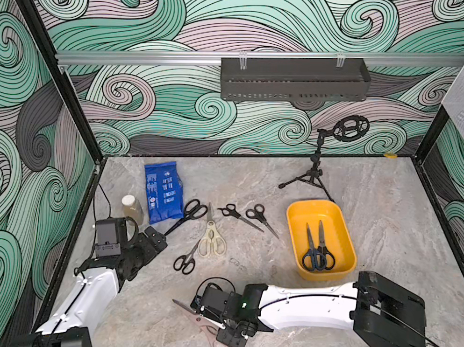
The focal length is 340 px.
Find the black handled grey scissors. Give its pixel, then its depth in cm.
(186, 264), 95.9 cm
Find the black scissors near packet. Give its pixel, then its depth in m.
(193, 210), 1.078 m
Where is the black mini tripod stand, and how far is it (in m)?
(352, 128), 0.920 m
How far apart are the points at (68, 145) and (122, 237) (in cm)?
53.3
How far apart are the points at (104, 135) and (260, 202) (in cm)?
60.8
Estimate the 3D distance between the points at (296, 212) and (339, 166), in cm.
29.8
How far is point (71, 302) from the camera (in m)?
0.509
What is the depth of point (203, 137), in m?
1.214
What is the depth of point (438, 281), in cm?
92.9
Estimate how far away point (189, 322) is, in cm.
85.8
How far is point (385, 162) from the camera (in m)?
1.231
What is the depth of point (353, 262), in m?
0.897
